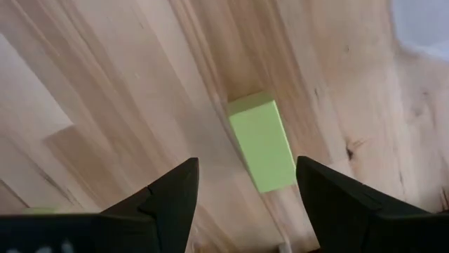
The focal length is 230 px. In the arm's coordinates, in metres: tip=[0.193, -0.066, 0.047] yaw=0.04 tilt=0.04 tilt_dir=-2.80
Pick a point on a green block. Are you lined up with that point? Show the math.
Green block: at (263, 143)
Where the gripper would land: (247, 137)
Offset right in the image: about 0.010 m
Offset up in the image: about -0.004 m
Image right, in the arm's axes = (cos(yaw), sin(yaw)) = (cos(0.04), sin(0.04)) = (0.999, 0.040)
Image up, in the arm's axes = (-sin(yaw), cos(yaw)) = (-0.040, 0.999)
Move = offset right * image right + offset up * image up = 0.010 * (0.999, 0.040) + (-0.004) * (-0.040, 0.999) = (0.010, -0.004) m
New position = tip + move = (0.193, -0.066) + (0.010, -0.004) = (0.203, -0.070) m
Length of the move = sqrt(0.010^2 + (-0.004)^2) = 0.011 m
Lined up (within 0.02 m)? 0.011 < 0.02, so yes
